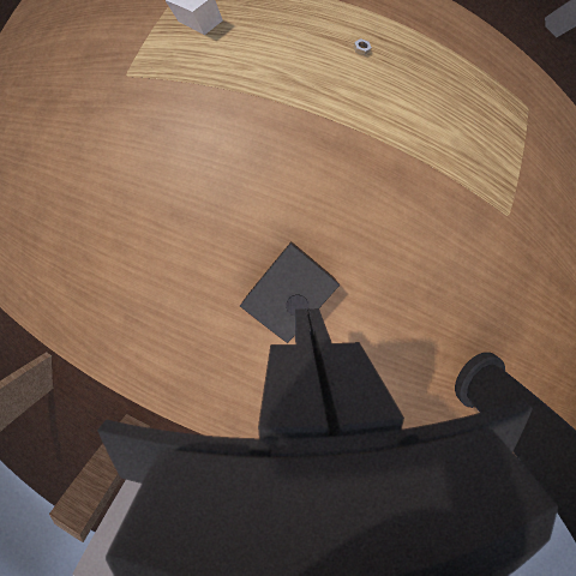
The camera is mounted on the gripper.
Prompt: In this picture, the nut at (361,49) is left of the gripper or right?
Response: For the nut at (361,49), it's right.

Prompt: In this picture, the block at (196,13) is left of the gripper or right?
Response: For the block at (196,13), it's left.

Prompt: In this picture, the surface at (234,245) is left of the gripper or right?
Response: For the surface at (234,245), it's left.

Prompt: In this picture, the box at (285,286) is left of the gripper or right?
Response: For the box at (285,286), it's left.

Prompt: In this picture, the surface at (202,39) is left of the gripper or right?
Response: For the surface at (202,39), it's left.

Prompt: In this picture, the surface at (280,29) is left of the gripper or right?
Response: For the surface at (280,29), it's left.

